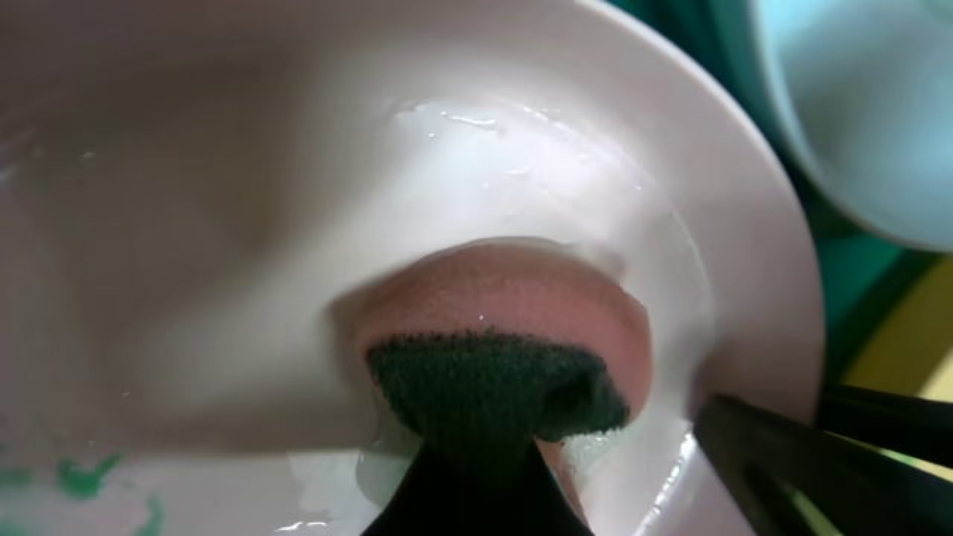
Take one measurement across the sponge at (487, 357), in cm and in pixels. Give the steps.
Actual span ≈ 5.0 cm
Opposite edges: (388, 402), (627, 295)
Span in the image = √((627 − 388)² + (402 − 295)²) = 262 px
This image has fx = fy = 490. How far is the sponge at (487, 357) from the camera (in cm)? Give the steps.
Depth = focal length × actual span ÷ span in the image = 490 × 5.0 ÷ 262 = 9.4 cm
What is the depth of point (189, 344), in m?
0.078
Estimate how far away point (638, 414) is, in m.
0.108
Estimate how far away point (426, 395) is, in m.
0.083
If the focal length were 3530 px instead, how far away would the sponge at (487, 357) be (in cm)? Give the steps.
Depth = focal length × actual span ÷ span in the image = 3530 × 5.0 ÷ 262 = 67.4 cm
